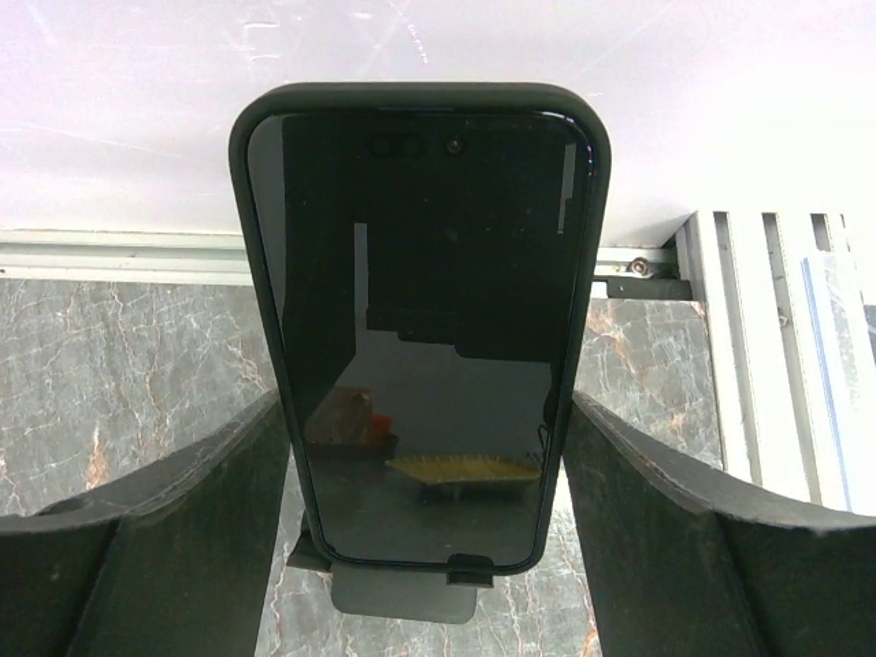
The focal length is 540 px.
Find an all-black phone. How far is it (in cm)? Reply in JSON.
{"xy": [424, 247], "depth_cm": 10.8}
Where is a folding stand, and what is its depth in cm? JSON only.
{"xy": [397, 596], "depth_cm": 25.3}
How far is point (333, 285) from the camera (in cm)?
11.5
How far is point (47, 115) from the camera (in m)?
0.25
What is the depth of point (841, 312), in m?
0.30
